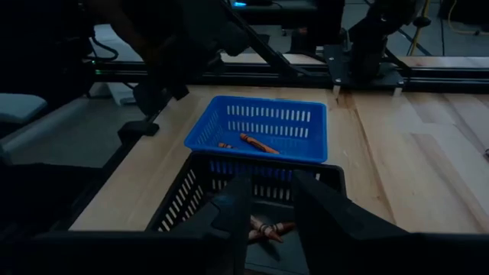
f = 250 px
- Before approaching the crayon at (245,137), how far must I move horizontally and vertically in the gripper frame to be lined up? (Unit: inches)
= 0.5 left; 2.6 down
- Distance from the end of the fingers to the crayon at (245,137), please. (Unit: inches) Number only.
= 9.5
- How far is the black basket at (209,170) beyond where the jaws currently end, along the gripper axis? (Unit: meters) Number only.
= 0.143
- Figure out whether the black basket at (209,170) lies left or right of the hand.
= left
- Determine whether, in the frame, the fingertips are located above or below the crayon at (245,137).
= below
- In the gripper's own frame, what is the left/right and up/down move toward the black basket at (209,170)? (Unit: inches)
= 2.0 left; 2.8 down
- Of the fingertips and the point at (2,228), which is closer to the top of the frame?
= the fingertips
